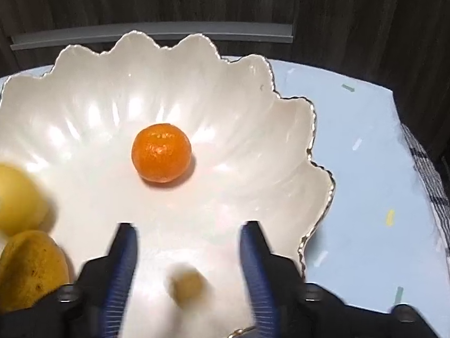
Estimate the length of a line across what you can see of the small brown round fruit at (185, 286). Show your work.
True size ~ 2.5 cm
Edges: (170, 297), (202, 274)
Size in pixels = sqrt((202 - 170)**2 + (297 - 274)**2) = 39 px
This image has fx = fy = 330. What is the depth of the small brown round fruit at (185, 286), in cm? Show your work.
Distance = focal length * true size / size in pixels = 330 * 2.5 / 39 = 21.2 cm
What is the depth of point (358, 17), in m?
0.469
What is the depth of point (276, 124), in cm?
22.6
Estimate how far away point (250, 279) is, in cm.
10.0
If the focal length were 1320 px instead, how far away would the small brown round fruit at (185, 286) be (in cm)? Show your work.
Distance = focal length * true size / size in pixels = 1320 * 2.5 / 39 = 84.6 cm
